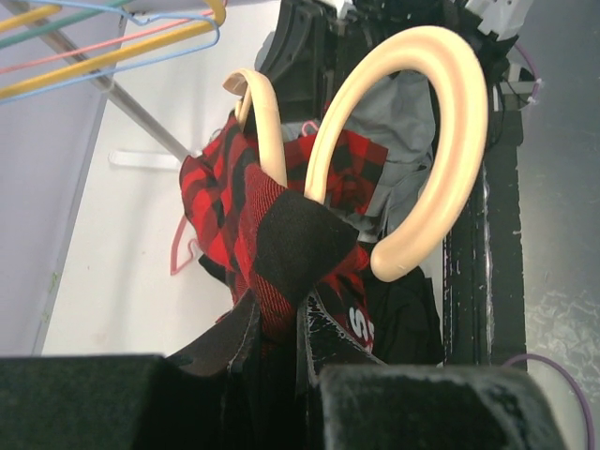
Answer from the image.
### Measure the surface at (565, 408) to the surface at (82, 314), straight line. I need it in mm.
Around 792 millimeters

### How much farther from the viewer is the surface at (108, 39) than the surface at (562, 93)? I need it in mm.
Around 252 millimeters

### Give an estimate of the distance between the surface at (491, 345) and the surface at (259, 337). I need it in mm.
Around 528 millimeters

### How far away does the surface at (82, 314) sit from the point where this was shot? I need it in mm.
Around 676 millimeters

